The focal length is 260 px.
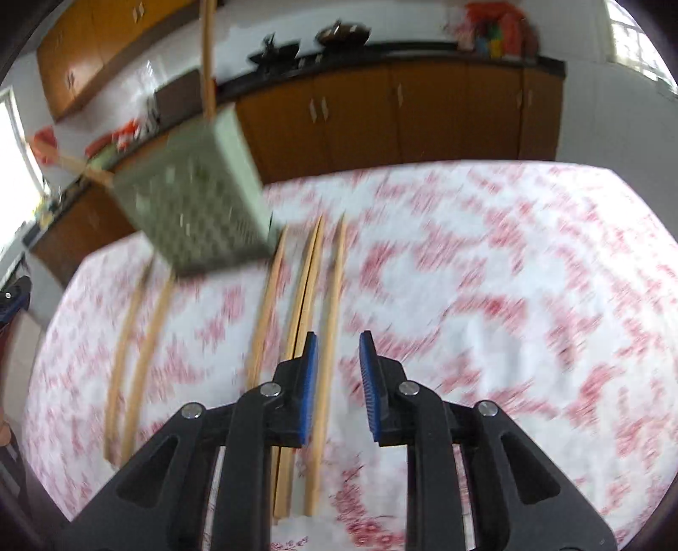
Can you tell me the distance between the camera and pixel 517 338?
0.15m

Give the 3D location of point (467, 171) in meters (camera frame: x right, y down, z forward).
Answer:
(0.176, -0.143, 0.302)

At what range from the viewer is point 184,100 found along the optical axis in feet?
4.25

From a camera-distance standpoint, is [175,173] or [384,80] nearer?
[175,173]

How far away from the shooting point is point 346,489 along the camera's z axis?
0.11 metres

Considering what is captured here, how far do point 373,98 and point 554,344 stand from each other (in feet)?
4.26

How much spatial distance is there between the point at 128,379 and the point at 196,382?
0.10 meters

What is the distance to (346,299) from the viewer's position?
0.20m

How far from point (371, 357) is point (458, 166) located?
1.063ft

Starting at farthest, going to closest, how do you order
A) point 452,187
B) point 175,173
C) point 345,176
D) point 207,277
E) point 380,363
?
point 345,176
point 452,187
point 207,277
point 175,173
point 380,363

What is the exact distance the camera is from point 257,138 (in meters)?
1.18

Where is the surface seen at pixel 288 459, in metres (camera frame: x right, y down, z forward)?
(-0.030, 0.110, 0.127)

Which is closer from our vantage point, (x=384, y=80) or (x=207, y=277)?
(x=207, y=277)

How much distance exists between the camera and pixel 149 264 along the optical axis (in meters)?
0.30

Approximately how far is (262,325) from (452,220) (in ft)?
0.67

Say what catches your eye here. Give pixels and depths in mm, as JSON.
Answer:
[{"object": "holder", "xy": [191, 199], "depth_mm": 189}]

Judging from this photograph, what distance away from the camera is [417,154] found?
1.29m

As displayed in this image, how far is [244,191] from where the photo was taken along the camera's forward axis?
19.7 centimetres
